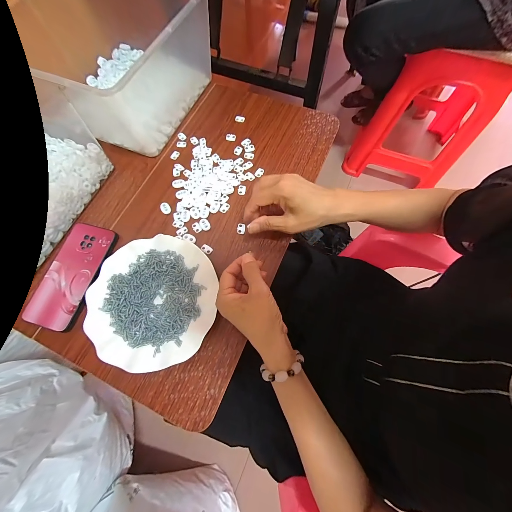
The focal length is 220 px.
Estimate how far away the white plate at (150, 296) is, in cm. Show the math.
Edges: (156, 235), (156, 371)
True size across the view ≈ 20.0 cm
Apparent size = 371 - 235 = 136 px
Depth = focal length × true size / apparent size = 220 × 20.0 / 136 = 32.4 cm
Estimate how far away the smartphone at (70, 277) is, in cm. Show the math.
Edges: (99, 227), (41, 327)
True size across the view ≈ 18.0 cm
Apparent size = √((99 - 41)² + (327 - 227)²) = 116 px
Depth = focal length × true size / apparent size = 220 × 18.0 / 116 = 34.1 cm
